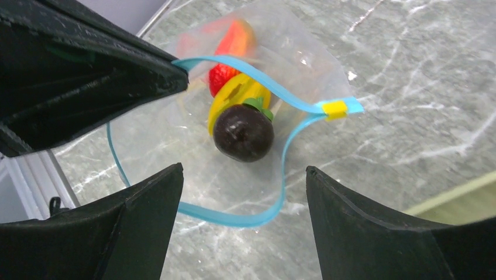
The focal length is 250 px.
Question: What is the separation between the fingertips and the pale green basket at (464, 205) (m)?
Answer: 0.256

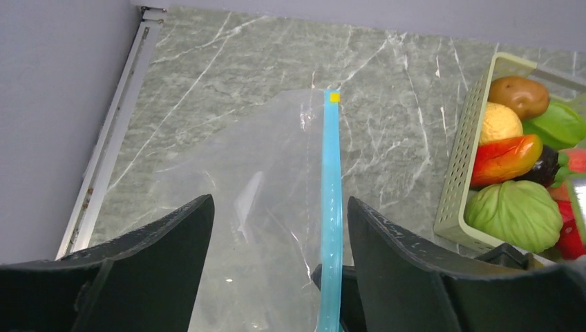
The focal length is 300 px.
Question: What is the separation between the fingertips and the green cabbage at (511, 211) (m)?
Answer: 0.339

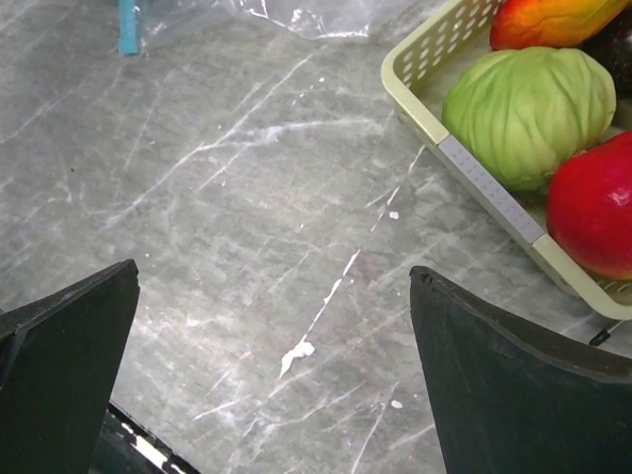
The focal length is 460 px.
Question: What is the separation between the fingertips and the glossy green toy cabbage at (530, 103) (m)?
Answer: 0.202

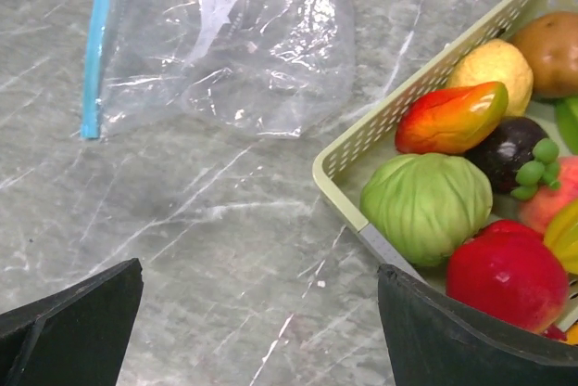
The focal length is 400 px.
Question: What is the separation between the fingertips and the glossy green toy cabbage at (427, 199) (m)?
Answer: 0.186

